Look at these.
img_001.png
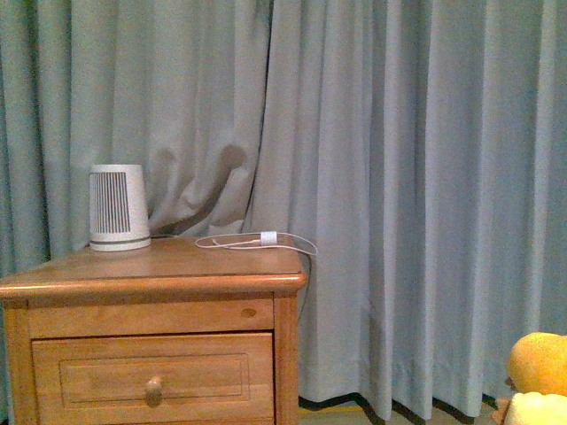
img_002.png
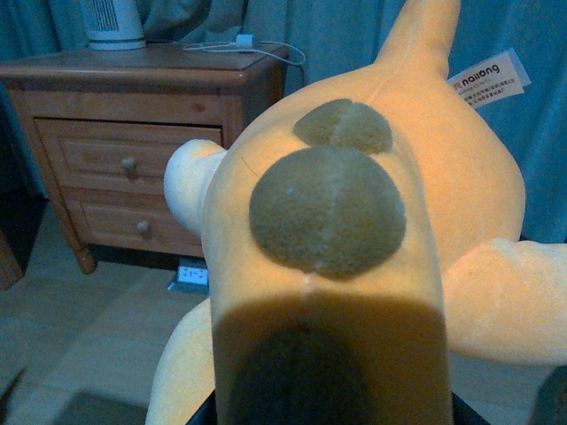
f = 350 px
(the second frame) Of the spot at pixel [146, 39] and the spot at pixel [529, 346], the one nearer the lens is the spot at pixel [529, 346].
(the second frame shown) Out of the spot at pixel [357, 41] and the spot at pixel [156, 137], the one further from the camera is the spot at pixel [357, 41].
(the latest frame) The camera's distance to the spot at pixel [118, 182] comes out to 75.6 centimetres.
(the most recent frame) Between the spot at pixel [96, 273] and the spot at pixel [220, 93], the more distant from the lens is the spot at pixel [96, 273].
